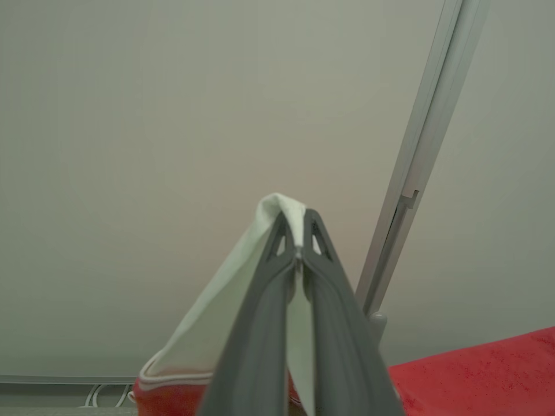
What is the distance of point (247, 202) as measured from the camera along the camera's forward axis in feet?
1.469

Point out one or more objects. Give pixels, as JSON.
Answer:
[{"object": "red cloth", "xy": [491, 364]}]

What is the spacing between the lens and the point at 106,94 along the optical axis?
371 mm

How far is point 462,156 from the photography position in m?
0.453

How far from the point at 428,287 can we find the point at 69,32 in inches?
27.90

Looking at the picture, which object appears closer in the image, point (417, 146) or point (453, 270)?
point (417, 146)

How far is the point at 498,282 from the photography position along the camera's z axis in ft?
1.884

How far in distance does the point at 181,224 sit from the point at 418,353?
1.975 feet

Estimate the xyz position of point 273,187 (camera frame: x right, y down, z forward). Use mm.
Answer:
(-4, -32, 441)

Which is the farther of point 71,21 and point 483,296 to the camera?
point 483,296

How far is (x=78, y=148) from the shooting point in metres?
0.393

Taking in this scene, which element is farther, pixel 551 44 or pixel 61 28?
pixel 551 44

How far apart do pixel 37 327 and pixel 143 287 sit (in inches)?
7.56

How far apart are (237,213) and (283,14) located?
28.4 centimetres

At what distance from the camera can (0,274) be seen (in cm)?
45.4

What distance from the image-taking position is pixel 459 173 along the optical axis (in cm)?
46.6

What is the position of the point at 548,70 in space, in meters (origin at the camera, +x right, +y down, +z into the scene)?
(0.447, -0.227, 0.403)

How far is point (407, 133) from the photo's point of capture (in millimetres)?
430
